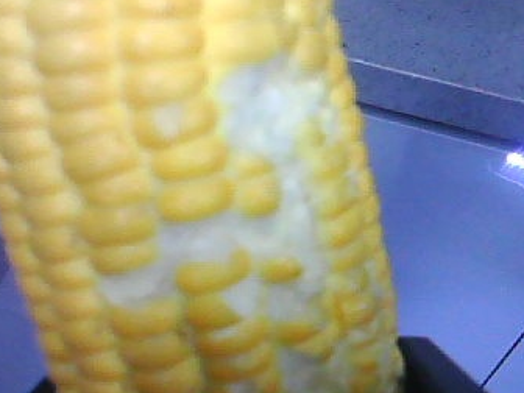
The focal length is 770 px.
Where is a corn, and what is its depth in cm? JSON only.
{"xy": [144, 35], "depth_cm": 7.5}
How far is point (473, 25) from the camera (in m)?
0.574
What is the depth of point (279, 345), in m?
0.085
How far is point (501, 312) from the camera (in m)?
0.774
